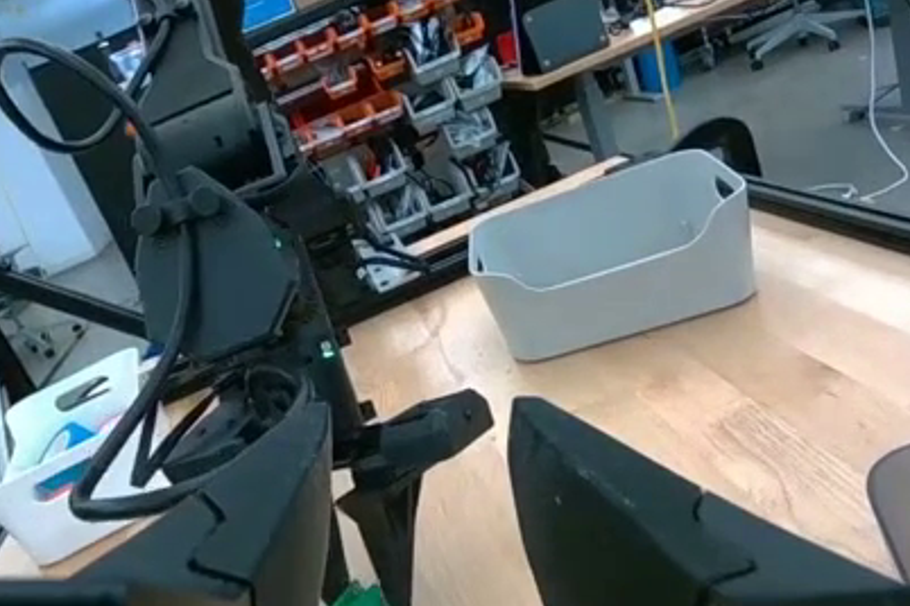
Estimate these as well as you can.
Quick one: fingertip distance to the grey bin located at column 668, row 256 in centimetres? Reply in plain English. Answer: Distance from the fingertips to the grey bin located at column 668, row 256: 43.7 cm.
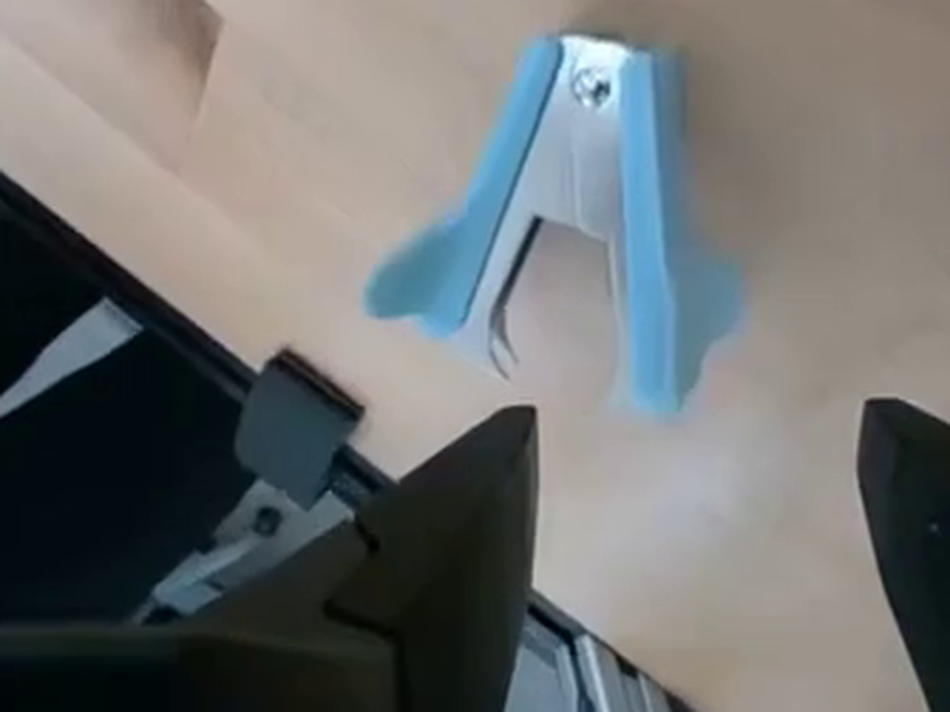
Quick one: fingertip distance to the light blue stapler remover in centimetres? Reply in plain English. Answer: Distance from the fingertips to the light blue stapler remover: 4.1 cm.
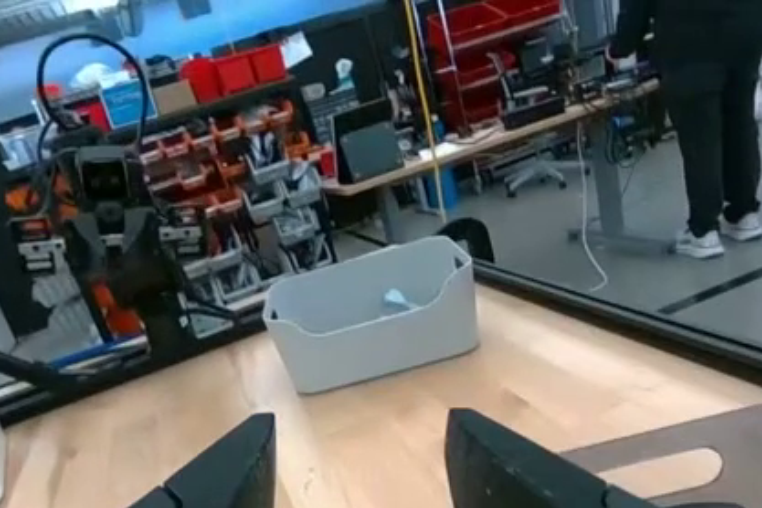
Quick one: fingertip distance to the white bin located at column 346, row 340 in centimetres? Reply in plain English. Answer: Distance from the fingertips to the white bin located at column 346, row 340: 41.6 cm.
